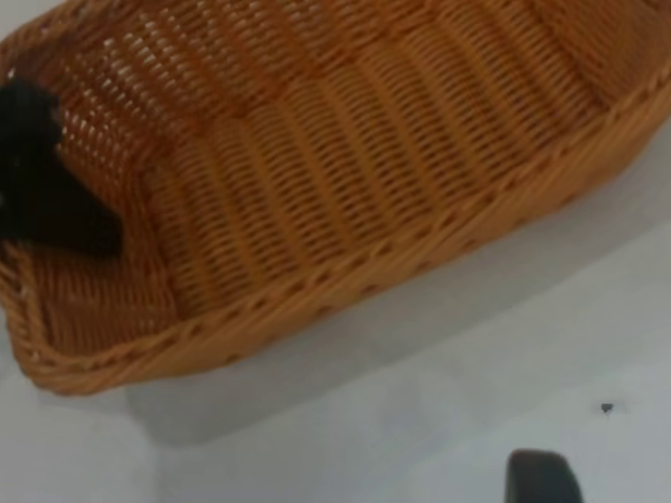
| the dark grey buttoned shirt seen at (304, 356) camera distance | No dark grey buttoned shirt in this image |
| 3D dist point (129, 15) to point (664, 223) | 24.8 centimetres |
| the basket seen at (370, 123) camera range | 43.1 centimetres |
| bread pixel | Not visible |
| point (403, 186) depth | 41.1 centimetres |
